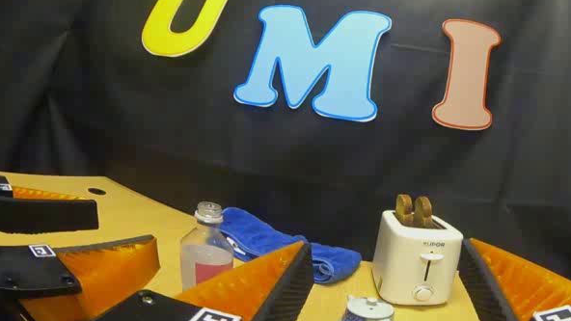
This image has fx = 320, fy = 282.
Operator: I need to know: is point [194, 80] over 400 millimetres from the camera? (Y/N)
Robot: Y
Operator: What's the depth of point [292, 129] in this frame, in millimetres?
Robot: Roughly 697 millimetres from the viewpoint.
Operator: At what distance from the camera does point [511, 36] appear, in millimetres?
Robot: Looks like 566 millimetres.
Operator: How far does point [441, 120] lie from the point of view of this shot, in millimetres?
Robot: Its depth is about 622 millimetres.
